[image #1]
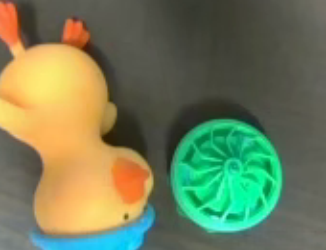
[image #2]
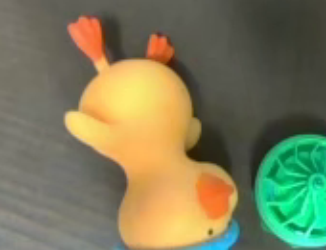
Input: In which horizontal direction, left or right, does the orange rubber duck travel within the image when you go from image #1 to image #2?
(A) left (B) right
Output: (B)
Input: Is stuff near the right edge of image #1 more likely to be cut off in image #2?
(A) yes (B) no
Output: (A)
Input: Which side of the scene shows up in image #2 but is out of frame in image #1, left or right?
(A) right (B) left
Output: (B)
